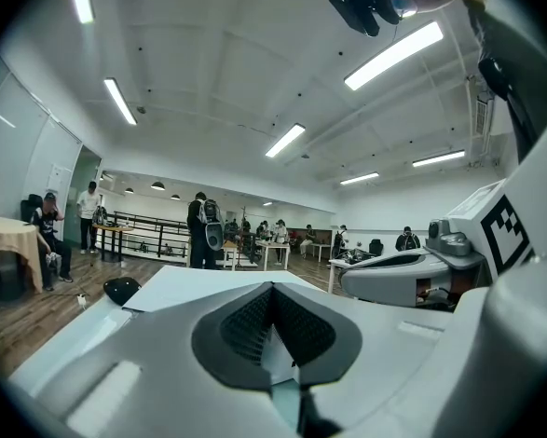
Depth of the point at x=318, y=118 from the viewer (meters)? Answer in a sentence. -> The point at x=318, y=118 has a depth from the camera of 2.529 m.
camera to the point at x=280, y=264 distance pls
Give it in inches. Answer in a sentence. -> In this image, the depth of the point at x=280, y=264 is roughly 174.5 in.
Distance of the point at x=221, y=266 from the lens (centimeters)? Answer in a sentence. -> Seen from the camera, the point at x=221, y=266 lies at a depth of 348.9 cm.
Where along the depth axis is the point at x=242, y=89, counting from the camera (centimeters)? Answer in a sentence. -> The point at x=242, y=89 is at a depth of 205.5 cm.
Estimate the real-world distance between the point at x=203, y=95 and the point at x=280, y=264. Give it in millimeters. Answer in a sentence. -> The 3D distance between the point at x=203, y=95 and the point at x=280, y=264 comes to 4936 mm.
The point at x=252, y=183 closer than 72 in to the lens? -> No.
